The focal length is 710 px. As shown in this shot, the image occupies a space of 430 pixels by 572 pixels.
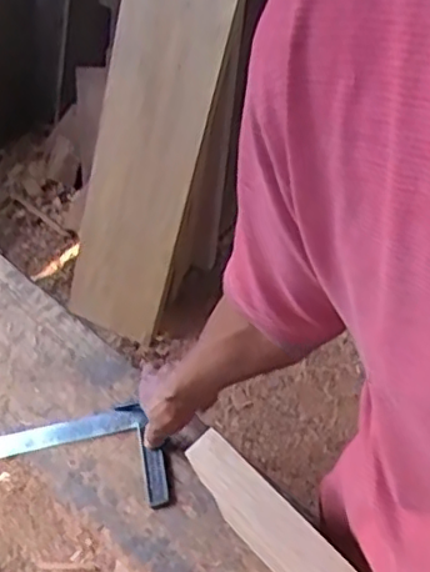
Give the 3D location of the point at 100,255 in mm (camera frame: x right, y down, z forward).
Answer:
(-212, -55, 1356)

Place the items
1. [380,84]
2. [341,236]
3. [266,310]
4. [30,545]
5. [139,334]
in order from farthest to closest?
[139,334] > [30,545] > [266,310] > [341,236] > [380,84]

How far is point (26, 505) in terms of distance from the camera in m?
1.108

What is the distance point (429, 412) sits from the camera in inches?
13.01

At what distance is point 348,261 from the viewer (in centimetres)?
33.3

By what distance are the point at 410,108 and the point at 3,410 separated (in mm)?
743

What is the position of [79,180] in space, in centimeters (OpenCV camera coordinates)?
(-29.5, -22.9, 161.6)

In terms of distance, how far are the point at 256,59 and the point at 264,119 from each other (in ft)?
0.080

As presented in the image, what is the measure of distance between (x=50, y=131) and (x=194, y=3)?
0.618 metres

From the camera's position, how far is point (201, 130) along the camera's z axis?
1.188m

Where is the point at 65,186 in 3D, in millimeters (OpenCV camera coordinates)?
(-325, -214, 1613)

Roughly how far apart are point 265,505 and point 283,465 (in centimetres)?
83.5

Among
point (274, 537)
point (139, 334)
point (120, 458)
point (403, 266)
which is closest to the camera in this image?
point (403, 266)

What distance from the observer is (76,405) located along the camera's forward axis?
87.2 centimetres

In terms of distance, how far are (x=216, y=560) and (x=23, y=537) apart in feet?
1.327

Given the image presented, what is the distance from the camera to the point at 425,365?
31.4 centimetres

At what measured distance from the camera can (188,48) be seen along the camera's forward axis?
1.133 m

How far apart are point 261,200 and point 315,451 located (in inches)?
43.70

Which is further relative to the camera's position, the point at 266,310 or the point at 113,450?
the point at 113,450

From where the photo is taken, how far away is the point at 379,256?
1.002 feet

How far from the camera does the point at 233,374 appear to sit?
2.061ft

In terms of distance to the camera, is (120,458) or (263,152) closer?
(263,152)

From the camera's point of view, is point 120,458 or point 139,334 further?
point 139,334
